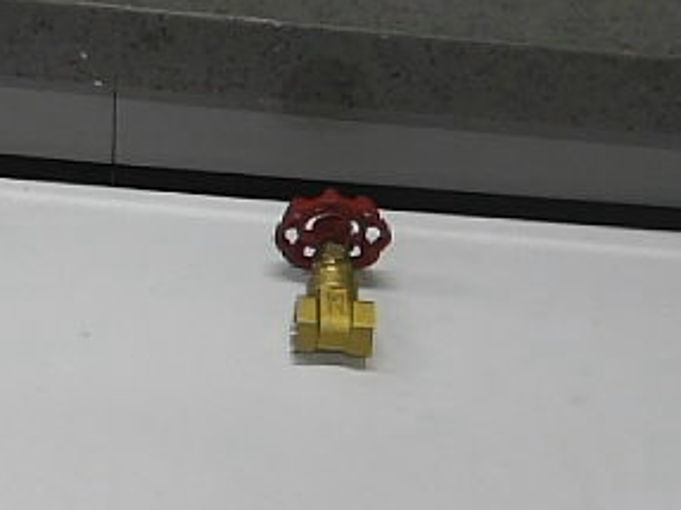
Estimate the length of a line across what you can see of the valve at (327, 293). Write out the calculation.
Physical span: about 7.2 cm
Endpoints: (323, 349), (336, 193)
Apparent span = sqrt((336 - 323)^2 + (349 - 193)^2) = 157 px
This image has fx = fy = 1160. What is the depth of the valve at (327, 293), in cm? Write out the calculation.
Depth = focal length * physical span / apparent span = 1160 * 7.2 / 157 = 53.2 cm
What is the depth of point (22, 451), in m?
0.452
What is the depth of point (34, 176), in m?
0.598
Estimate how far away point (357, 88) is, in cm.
55.1
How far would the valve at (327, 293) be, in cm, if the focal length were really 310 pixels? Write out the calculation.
Depth = focal length * physical span / apparent span = 310 * 7.2 / 157 = 14.2 cm
